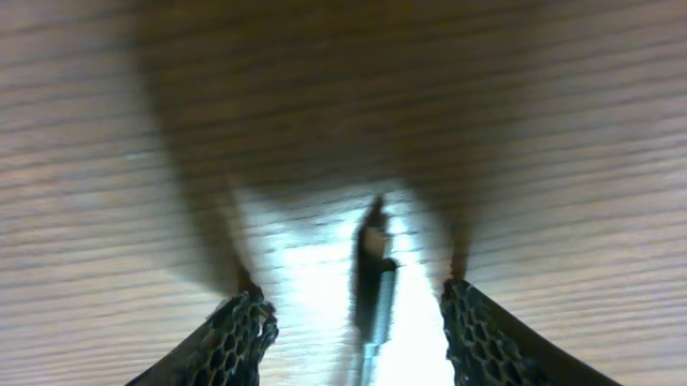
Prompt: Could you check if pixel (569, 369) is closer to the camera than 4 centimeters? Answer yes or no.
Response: No.

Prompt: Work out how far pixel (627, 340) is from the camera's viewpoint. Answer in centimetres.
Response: Looks like 11.0 centimeters.

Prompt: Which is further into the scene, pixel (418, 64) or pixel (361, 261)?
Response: The farther one is pixel (361, 261).

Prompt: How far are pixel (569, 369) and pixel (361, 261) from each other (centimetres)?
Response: Roughly 4.8 centimeters.

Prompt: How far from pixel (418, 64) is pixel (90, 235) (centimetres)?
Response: Close to 8.4 centimeters.

